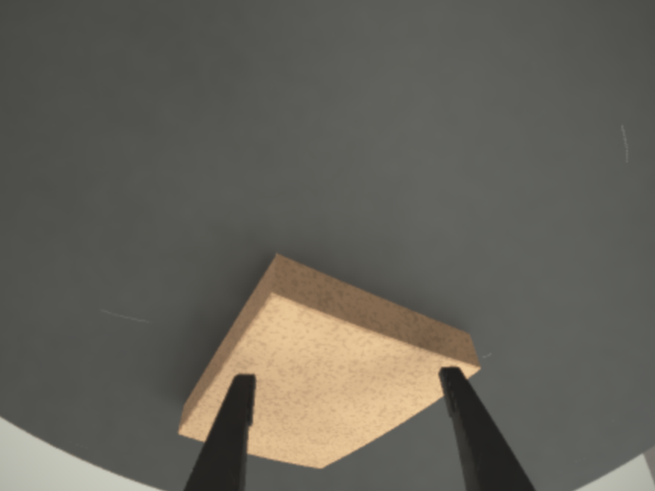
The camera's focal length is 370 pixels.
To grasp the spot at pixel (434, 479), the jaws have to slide right.
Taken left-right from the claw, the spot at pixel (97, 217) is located 10 cm to the left.
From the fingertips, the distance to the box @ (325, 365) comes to 2 cm.
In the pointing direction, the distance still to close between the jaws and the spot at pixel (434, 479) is 3 cm.
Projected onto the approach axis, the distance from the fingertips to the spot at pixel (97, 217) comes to 4 cm.
